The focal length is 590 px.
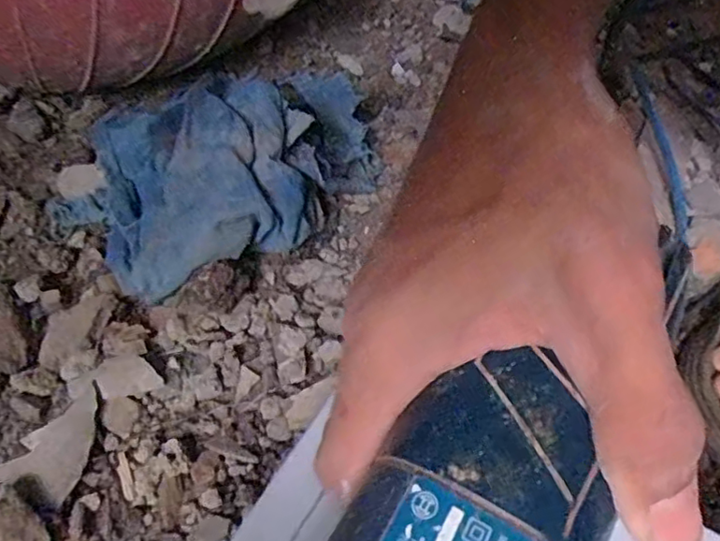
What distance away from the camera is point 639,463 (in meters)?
0.136

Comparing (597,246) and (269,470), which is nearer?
(597,246)

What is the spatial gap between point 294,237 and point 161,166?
9.9cm

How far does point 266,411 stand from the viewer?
1.161 feet

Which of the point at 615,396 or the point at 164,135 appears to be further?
the point at 164,135

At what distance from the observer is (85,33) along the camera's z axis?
1.425 feet

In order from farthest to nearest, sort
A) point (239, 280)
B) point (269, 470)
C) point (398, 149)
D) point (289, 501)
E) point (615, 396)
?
point (398, 149)
point (239, 280)
point (269, 470)
point (289, 501)
point (615, 396)

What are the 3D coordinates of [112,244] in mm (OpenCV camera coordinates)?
(-169, -18, 405)

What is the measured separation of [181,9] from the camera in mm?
437

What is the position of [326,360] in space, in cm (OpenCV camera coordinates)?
(-2.1, 5.8, 38.2)

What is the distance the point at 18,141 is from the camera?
0.514 m

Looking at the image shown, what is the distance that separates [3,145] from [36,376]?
249 mm

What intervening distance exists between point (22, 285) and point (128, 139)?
0.128m

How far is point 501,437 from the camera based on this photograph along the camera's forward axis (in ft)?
0.482

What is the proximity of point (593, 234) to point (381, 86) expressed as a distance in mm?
486

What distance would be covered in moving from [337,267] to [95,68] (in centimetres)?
25.6

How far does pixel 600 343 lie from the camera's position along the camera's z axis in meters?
0.138

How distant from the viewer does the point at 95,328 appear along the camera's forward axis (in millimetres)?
378

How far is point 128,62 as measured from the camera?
473 mm

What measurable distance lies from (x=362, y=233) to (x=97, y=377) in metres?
0.211

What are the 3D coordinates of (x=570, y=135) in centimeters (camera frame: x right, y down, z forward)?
(5.5, -3.5, 15.4)

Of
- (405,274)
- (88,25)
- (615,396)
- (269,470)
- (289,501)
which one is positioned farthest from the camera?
(88,25)

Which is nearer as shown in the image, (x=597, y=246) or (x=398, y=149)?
(x=597, y=246)
